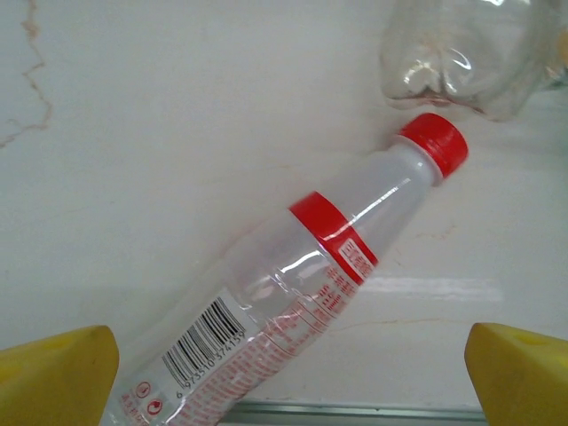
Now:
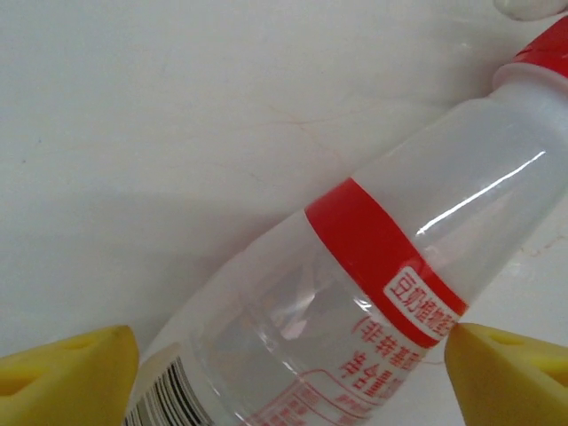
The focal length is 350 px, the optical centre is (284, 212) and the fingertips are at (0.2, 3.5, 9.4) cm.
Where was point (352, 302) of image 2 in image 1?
[321, 256]
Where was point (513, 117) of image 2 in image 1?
[396, 162]
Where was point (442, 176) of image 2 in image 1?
[364, 190]
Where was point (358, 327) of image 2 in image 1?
[325, 270]
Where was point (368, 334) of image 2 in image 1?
[330, 274]
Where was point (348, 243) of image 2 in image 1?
[316, 224]
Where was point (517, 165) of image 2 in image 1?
[398, 185]
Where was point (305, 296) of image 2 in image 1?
[294, 253]
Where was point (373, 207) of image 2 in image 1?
[328, 205]
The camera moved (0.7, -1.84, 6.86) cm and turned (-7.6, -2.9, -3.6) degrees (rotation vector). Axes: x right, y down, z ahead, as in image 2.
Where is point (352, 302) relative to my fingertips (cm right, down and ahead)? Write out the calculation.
Same point in image 1: (321, 256)
Lens distortion: small
Corrected for the turn = (321, 256) rotated by (7.6, 2.9, 3.6) degrees = (337, 212)
Parallax in y = 212 - 302 = -90 px
Pixels from centre = 212 - 212 = 0 px
Depth = (focal length · move down - pixels from centre · move ahead) / parallax = (350 · (-1.84) - 0 · 6.86) / (-90) = (-644 - 0) / (-90) = -644 / (-90) = 7.2 cm
Right of the camera = (x - centre x) · depth / focal length = (352 - 284) · 7.2 / 350 = 1.4 cm
Down from the camera = (y - centre y) · depth / focal length = (302 - 212) · 7.2 / 350 = 1.9 cm
Offset = (right, down, depth) - fingertips = (1.4, 1.9, 7.2) - (0.2, 3.5, 9.4) = (1.2, -1.6, -2.2) cm
If I closed now, would that point be between the fingertips? no
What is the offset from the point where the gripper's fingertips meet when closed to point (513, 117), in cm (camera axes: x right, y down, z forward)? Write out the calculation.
Same point in image 1: (396, 162)
Lens distortion: small
Corrected for the turn = (396, 162) rotated by (7.6, 2.9, 3.6) degrees = (424, 120)
Parallax in x = 424 - 513 = -89 px
Pixels from centre = 424 - 284 = 140 px
Depth = (focal length · move right - pixels from centre · move ahead) / parallax = (350 · 0.7 - 140 · 6.86) / (-89) = (245 - 960.4) / (-89) = -715.4 / (-89) = 8.0 cm
Right of the camera = (x - centre x) · depth / focal length = (513 - 284) · 8.0 / 350 = 5.2 cm
Down from the camera = (y - centre y) · depth / focal length = (117 - 212) · 8.0 / 350 = -2.2 cm
Offset = (right, down, depth) - fingertips = (5.2, -2.2, 8.0) - (0.2, 3.5, 9.4) = (5.0, -5.7, -1.4) cm
If I closed now, would that point be between the fingertips? no
